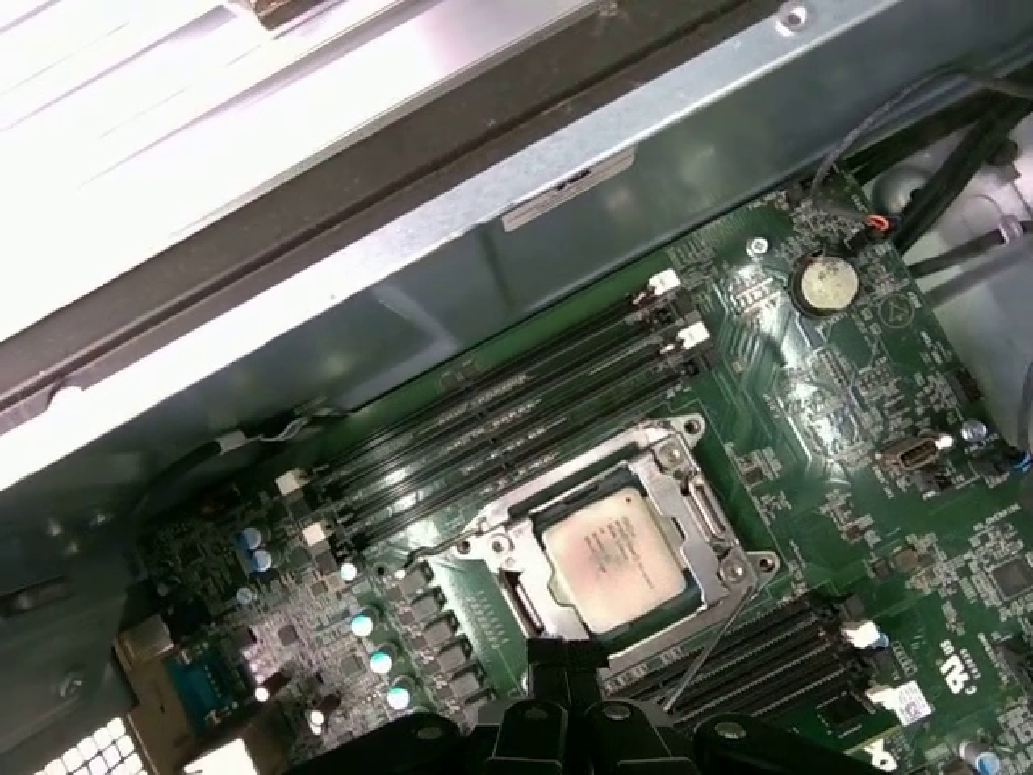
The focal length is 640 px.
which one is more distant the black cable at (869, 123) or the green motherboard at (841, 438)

the green motherboard

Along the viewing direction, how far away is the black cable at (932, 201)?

approx. 23.7 cm

